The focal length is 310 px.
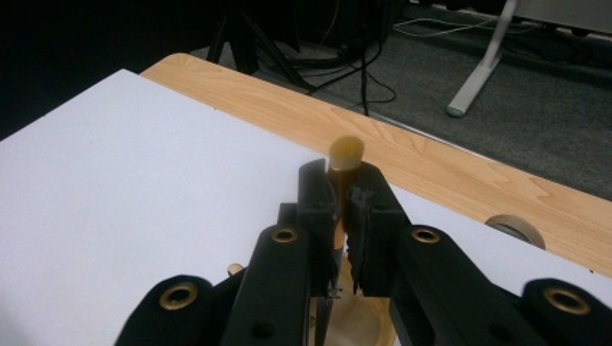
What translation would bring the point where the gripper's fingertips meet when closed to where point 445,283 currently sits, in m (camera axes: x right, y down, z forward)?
(0.016, 0.013, -0.058)

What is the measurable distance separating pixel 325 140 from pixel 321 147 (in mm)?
13

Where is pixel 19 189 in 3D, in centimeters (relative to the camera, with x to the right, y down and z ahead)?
(-30.6, 1.8, 33.3)

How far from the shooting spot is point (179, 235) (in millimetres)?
284

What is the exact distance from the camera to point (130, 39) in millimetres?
1107

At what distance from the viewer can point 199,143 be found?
35.8 cm

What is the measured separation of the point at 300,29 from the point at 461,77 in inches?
30.64

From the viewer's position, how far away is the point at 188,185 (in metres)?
0.320

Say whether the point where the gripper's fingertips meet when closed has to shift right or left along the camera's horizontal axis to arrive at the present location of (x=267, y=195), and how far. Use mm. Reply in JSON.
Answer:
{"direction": "left", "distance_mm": 45}

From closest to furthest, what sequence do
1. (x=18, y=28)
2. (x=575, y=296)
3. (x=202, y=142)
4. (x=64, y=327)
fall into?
(x=575, y=296) < (x=64, y=327) < (x=202, y=142) < (x=18, y=28)

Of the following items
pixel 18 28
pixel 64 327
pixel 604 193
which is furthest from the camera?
pixel 604 193

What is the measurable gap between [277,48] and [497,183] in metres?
1.239

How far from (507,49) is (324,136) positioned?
1.530m

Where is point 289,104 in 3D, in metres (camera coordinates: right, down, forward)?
(-0.022, -0.092, 0.423)

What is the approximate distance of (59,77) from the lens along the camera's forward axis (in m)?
0.966

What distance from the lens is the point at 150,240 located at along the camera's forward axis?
11.14 inches

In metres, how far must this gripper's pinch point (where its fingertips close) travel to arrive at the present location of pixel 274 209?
0.187

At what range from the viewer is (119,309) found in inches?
9.66

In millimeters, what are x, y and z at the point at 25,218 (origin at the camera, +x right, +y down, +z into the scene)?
(-277, 45, 308)

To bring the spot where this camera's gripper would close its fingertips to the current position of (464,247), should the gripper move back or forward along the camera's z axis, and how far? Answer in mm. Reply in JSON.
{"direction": "forward", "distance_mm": 145}

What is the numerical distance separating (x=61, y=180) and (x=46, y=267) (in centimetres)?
10.5

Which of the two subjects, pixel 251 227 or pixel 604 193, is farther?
pixel 604 193

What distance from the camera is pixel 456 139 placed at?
1.158 meters

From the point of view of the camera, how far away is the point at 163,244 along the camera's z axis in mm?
279

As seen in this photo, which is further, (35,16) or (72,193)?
(35,16)

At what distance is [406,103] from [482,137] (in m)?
0.324

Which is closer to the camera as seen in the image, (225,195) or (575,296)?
(575,296)
